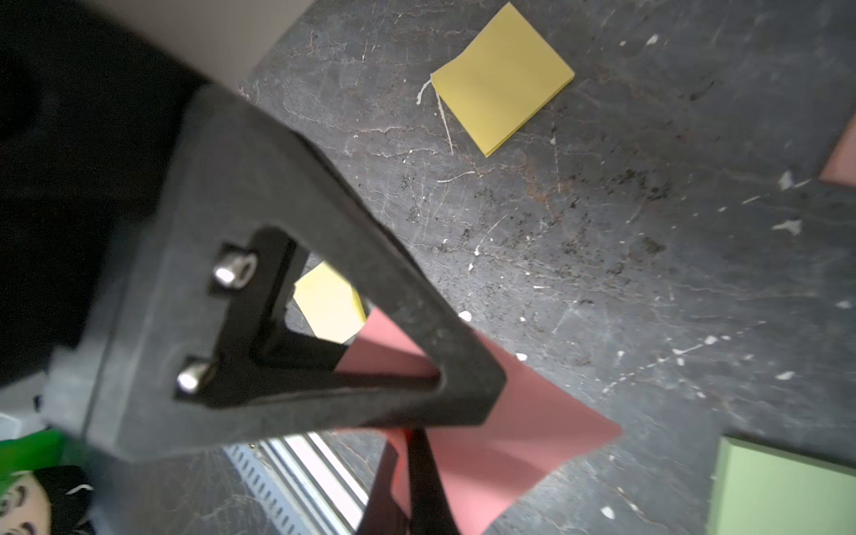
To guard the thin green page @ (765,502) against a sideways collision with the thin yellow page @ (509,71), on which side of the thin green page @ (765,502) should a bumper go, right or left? Left
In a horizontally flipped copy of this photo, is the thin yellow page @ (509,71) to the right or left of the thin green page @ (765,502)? Right
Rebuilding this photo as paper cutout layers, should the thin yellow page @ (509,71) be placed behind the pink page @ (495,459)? Yes
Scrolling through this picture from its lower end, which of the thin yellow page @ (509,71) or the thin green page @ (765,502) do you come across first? The thin green page
